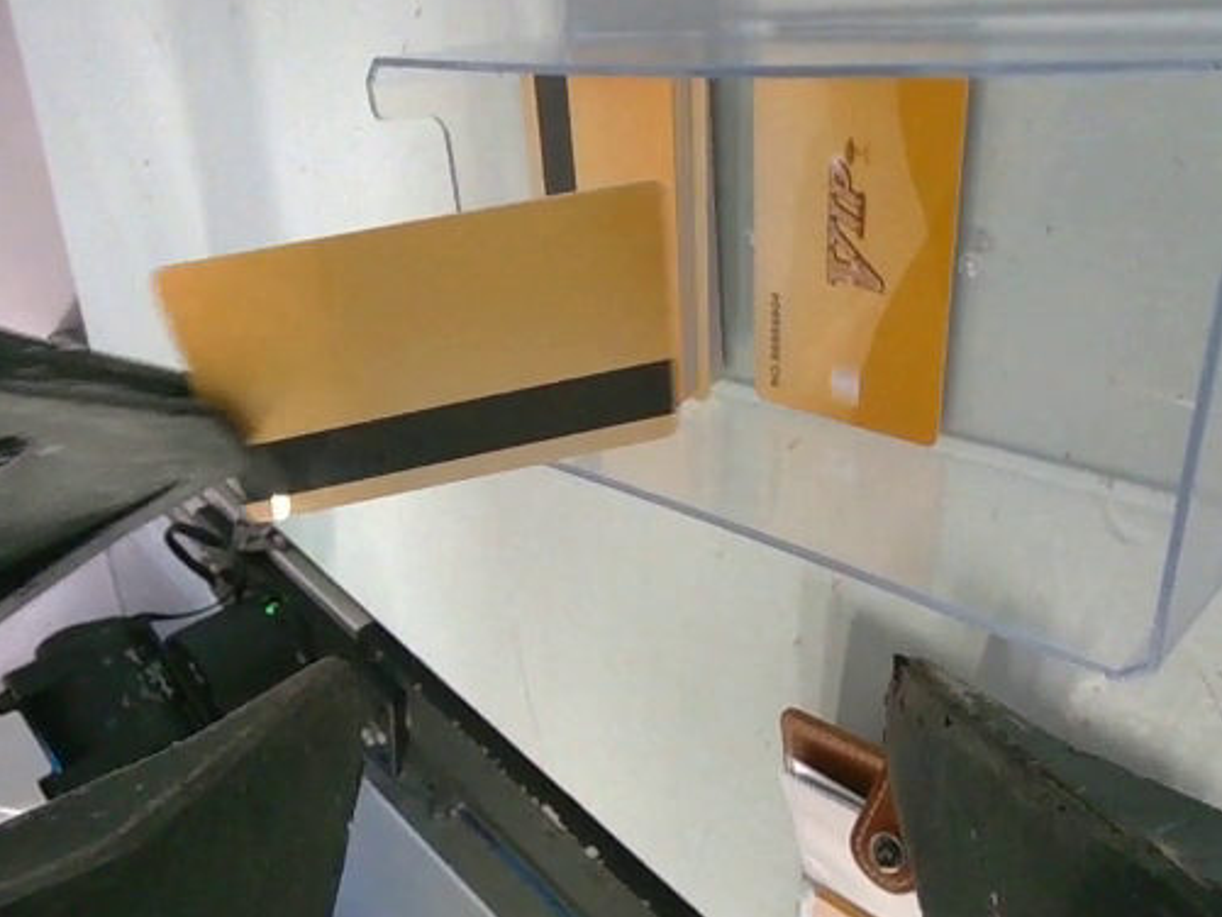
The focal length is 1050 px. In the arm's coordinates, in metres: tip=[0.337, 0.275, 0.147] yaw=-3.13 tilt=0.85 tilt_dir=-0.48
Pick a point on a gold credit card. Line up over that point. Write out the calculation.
Gold credit card: pixel (857, 137)
Spot straight below the gripper: (1048, 418)
Gap right in the image ≈ -0.052 m
Gap up in the image ≈ 0.053 m
Image right, in the arm's axes = (cos(yaw), sin(yaw)) = (cos(-3.13), sin(-3.13)) = (-1.000, -0.012)
Image up, in the arm's axes = (-sin(yaw), cos(yaw)) = (0.012, -1.000)
Move = gap right × image right + gap up × image up = -0.052 × (-1.000, -0.012) + 0.053 × (0.012, -1.000) = (0.053, -0.052) m
Target = tip + move = (0.337, 0.275) + (0.053, -0.052) = (0.390, 0.223) m
Distance to move = √(0.053² + (-0.052)²) = 0.074 m
Already lined up (within 0.02 m)? 0.074 ≥ 0.02, so no
